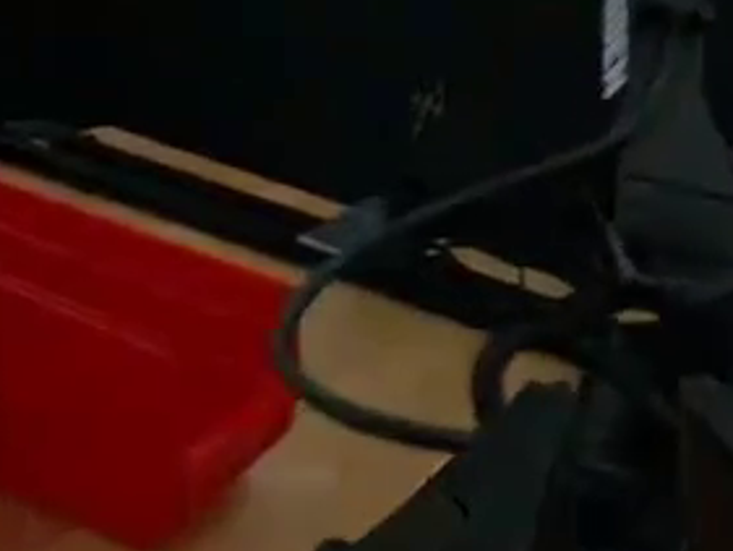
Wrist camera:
From the viewpoint of this photo, pixel (238,131) is 150.2 centimeters away.
From the viewpoint of this photo, pixel (202,14) is 147.7 centimeters away.
From the viewpoint of this photo, pixel (426,278) is 74.2 centimeters away.
From the viewpoint of this photo, pixel (236,74) is 147.9 centimeters away.
From the viewpoint of this photo, pixel (285,251) is 74.7 centimeters away.
